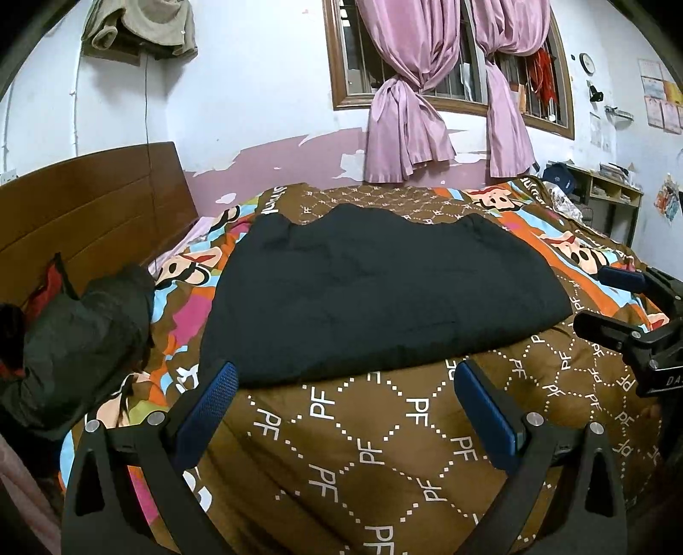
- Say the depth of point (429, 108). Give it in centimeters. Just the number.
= 106.0
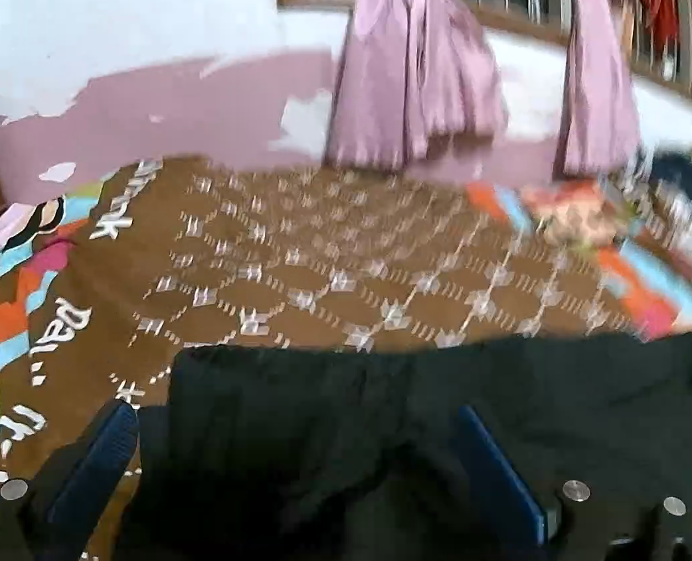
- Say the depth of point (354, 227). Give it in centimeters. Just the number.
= 73.1
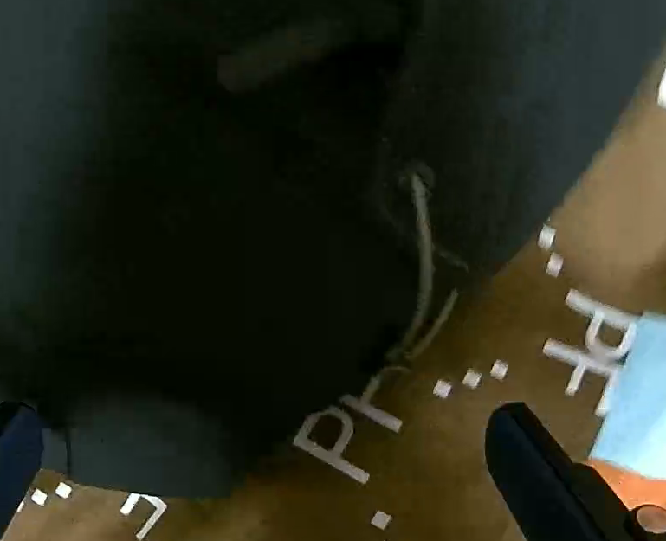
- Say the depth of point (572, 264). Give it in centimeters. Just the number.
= 14.8
